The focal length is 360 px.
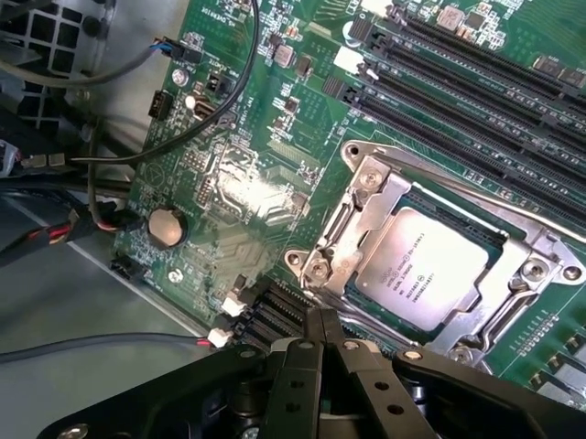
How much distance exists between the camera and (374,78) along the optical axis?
0.136 meters

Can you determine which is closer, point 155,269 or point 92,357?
point 92,357

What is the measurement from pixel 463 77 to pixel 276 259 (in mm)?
108

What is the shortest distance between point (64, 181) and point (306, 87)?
0.505 feet

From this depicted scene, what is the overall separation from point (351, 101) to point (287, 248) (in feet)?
0.237

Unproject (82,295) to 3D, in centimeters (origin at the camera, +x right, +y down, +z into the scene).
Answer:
(-10.6, 3.6, 18.0)

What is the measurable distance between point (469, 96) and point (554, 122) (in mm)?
29

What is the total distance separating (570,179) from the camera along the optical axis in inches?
4.90

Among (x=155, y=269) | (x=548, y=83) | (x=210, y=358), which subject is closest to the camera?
(x=210, y=358)

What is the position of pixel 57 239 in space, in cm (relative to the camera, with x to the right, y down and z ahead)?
(-11.1, 0.7, 16.9)

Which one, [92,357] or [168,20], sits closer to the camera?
[92,357]

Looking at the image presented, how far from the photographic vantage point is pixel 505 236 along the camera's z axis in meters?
0.134

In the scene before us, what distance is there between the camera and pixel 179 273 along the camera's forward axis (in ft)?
0.639

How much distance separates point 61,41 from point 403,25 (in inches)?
6.62

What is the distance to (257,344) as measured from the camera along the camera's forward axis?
184 mm

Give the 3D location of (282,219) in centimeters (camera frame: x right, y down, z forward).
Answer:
(-0.5, -0.2, 16.8)

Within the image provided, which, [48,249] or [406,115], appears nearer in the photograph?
[406,115]

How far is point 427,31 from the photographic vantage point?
5.05 inches

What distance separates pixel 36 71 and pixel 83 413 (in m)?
0.153

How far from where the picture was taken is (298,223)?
16.5 cm

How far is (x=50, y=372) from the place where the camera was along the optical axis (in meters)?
0.140

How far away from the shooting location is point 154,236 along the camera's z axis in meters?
0.189

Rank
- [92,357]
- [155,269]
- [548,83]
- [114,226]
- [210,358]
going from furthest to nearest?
[155,269] > [114,226] > [92,357] > [548,83] > [210,358]
